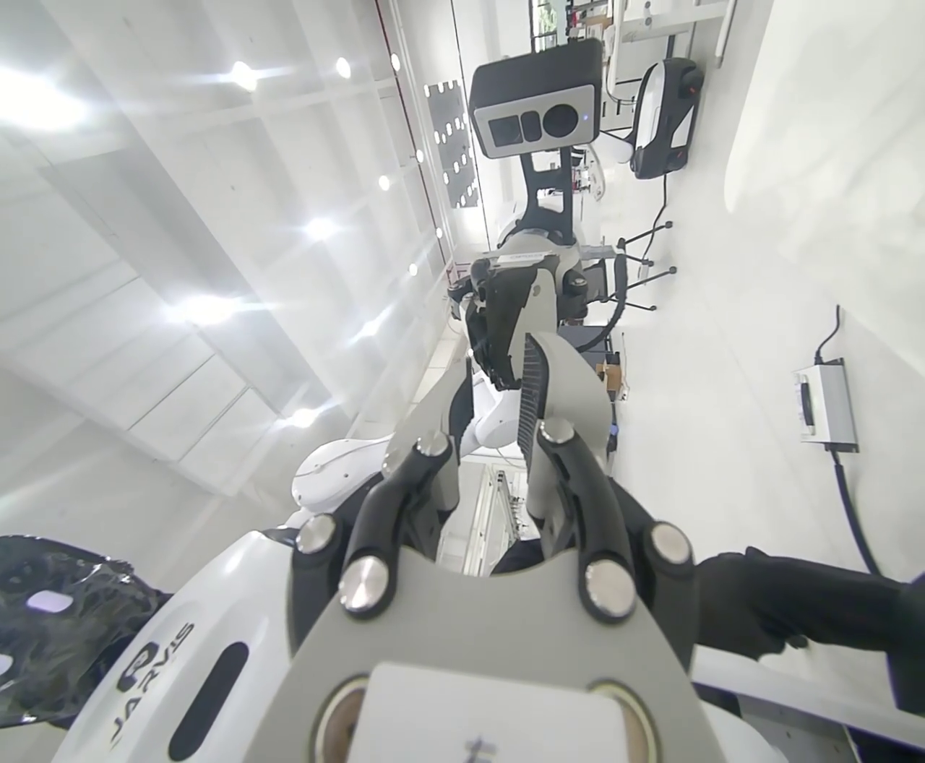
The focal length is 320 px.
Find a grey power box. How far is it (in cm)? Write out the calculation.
Position in the image: (827, 420)
Edge pixels: (816, 365), (829, 445)
Span in the image = √((829 − 816)² + (445 − 365)²) = 81 px
Real span ≈ 24.0 cm
Depth = focal length × real span ÷ span in the image = 320 × 24.0 ÷ 81 = 94.8 cm
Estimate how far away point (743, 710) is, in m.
0.296
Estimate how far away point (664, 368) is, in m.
2.662
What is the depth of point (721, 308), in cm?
176.1
